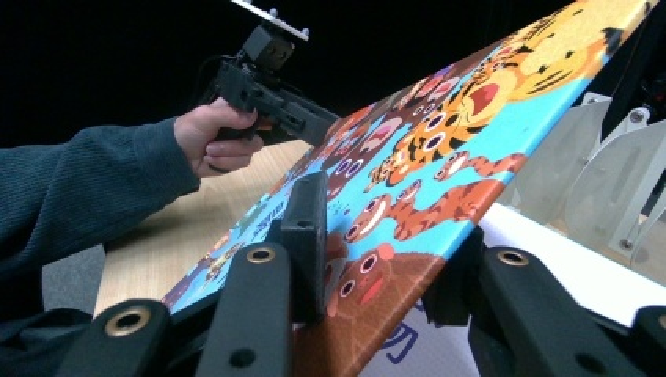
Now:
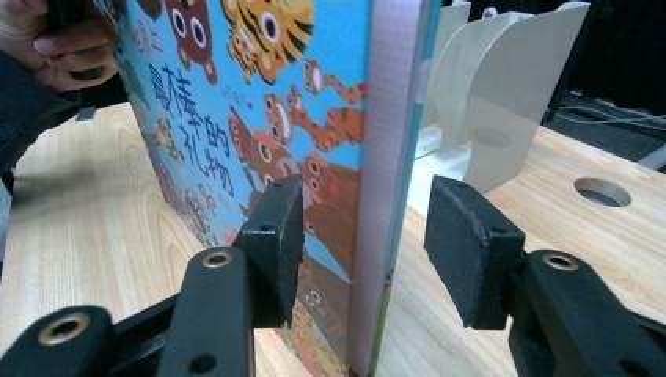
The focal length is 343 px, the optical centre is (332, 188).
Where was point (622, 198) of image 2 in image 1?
out of view
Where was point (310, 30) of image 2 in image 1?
moved
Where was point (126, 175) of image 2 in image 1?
[209, 243]
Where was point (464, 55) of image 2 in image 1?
[609, 168]
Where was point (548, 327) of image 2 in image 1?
on the gripper
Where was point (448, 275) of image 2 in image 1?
on the gripper
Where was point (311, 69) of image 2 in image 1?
moved
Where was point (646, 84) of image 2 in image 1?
out of view
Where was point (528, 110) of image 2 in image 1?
out of view
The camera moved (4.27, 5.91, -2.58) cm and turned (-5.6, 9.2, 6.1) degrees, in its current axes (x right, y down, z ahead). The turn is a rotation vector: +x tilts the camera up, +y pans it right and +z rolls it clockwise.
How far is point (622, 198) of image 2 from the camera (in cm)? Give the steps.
In image 1: out of view, so can't triangulate
Depth by eye ≈ 35.1 cm
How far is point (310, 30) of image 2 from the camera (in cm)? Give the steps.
In image 1: it moved, so can't triangulate
Depth by eye ≈ 9.8 cm
